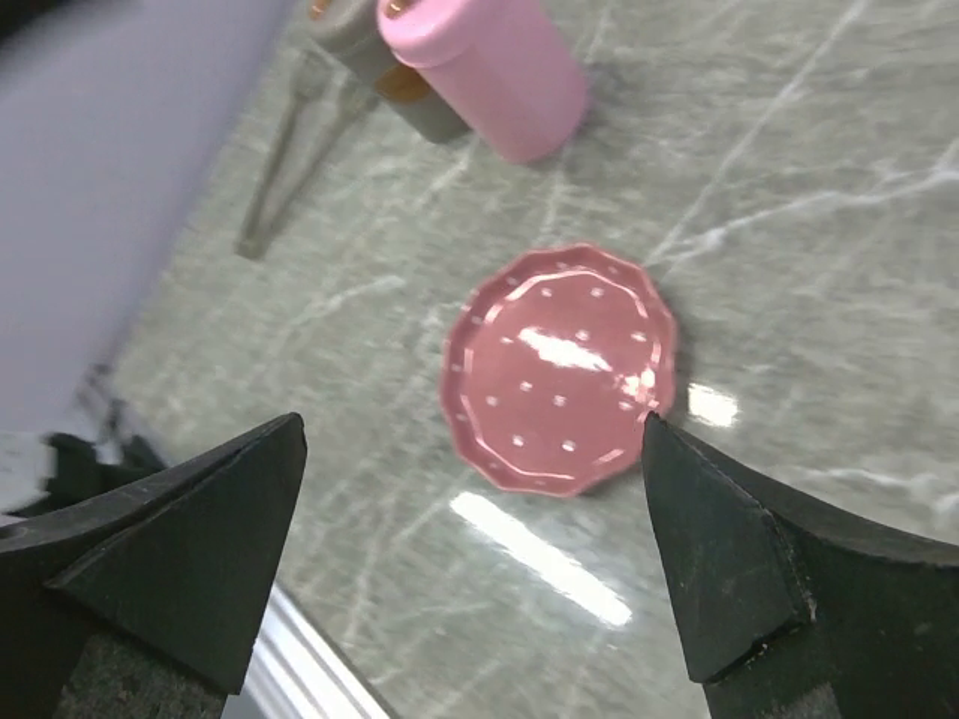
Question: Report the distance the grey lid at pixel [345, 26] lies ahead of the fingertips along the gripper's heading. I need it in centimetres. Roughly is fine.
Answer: 42 cm

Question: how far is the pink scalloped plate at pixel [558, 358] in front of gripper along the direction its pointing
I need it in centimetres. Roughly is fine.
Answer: 21 cm

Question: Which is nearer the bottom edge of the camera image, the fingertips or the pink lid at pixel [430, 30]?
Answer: the fingertips

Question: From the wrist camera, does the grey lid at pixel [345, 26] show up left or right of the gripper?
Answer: left

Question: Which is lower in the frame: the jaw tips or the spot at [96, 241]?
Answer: the jaw tips

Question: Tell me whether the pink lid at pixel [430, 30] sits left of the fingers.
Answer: yes

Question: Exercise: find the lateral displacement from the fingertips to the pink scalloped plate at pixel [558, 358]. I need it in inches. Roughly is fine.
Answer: right by 2 in

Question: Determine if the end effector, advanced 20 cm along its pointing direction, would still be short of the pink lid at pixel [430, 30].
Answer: yes

